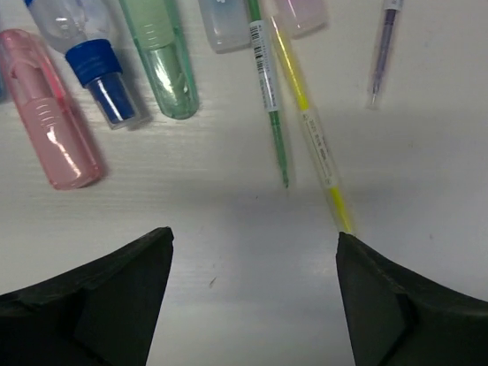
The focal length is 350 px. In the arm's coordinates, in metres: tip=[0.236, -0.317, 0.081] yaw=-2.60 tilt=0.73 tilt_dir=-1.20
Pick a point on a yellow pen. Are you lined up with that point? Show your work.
Yellow pen: at (315, 135)
Where the gripper would land if lowered straight down: (240, 210)
Gap right in the image: about 0.044 m
Gap up in the image: about 0.046 m
Image right, in the arm's axes = (cos(yaw), sin(yaw)) = (cos(-2.60), sin(-2.60)) = (-0.857, -0.516)
Image up, in the arm's axes = (-sin(yaw), cos(yaw)) = (0.516, -0.857)
Move = gap right * image right + gap up * image up = 0.044 * (-0.857, -0.516) + 0.046 * (0.516, -0.857) = (-0.014, -0.062) m
Goal = tip + move = (0.236, -0.317) + (-0.014, -0.062) = (0.222, -0.379) m
Distance to move = sqrt((-0.014)^2 + (-0.062)^2) = 0.064 m
Lined up (within 0.02 m)? 0.064 >= 0.02, so no
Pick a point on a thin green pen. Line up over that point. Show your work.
Thin green pen: at (270, 91)
Where the gripper would land if lowered straight down: (240, 210)
Gap right in the image: about 0.017 m
Gap up in the image: about 0.070 m
Image right, in the arm's axes = (cos(yaw), sin(yaw)) = (cos(-2.60), sin(-2.60)) = (-0.857, -0.516)
Image up, in the arm's axes = (-sin(yaw), cos(yaw)) = (0.516, -0.857)
Move = gap right * image right + gap up * image up = 0.017 * (-0.857, -0.516) + 0.070 * (0.516, -0.857) = (0.022, -0.069) m
Goal = tip + move = (0.236, -0.317) + (0.022, -0.069) = (0.258, -0.386) m
Distance to move = sqrt(0.022^2 + (-0.069)^2) = 0.072 m
Lined up before the move (within 0.02 m)? 0.072 >= 0.02, so no
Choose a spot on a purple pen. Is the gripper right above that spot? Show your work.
Purple pen: at (385, 38)
Where the gripper would land if lowered straight down: (240, 210)
Gap right in the image: about 0.083 m
Gap up in the image: about 0.102 m
Image right, in the arm's axes = (cos(yaw), sin(yaw)) = (cos(-2.60), sin(-2.60)) = (-0.857, -0.516)
Image up, in the arm's axes = (-sin(yaw), cos(yaw)) = (0.516, -0.857)
Move = gap right * image right + gap up * image up = 0.083 * (-0.857, -0.516) + 0.102 * (0.516, -0.857) = (-0.018, -0.130) m
Goal = tip + move = (0.236, -0.317) + (-0.018, -0.130) = (0.218, -0.447) m
Distance to move = sqrt((-0.018)^2 + (-0.130)^2) = 0.131 m
Lined up (within 0.02 m)? 0.131 >= 0.02, so no
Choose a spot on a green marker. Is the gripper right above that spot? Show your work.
Green marker: at (160, 47)
Where the gripper would land if lowered straight down: (240, 210)
Gap right in the image: about -0.043 m
Gap up in the image: about 0.091 m
Image right, in the arm's axes = (cos(yaw), sin(yaw)) = (cos(-2.60), sin(-2.60)) = (-0.857, -0.516)
Image up, in the arm's axes = (-sin(yaw), cos(yaw)) = (0.516, -0.857)
Move = gap right * image right + gap up * image up = -0.043 * (-0.857, -0.516) + 0.091 * (0.516, -0.857) = (0.084, -0.056) m
Goal = tip + move = (0.236, -0.317) + (0.084, -0.056) = (0.320, -0.373) m
Distance to move = sqrt(0.084^2 + (-0.056)^2) = 0.101 m
Lined up (within 0.02 m)? 0.101 >= 0.02, so no
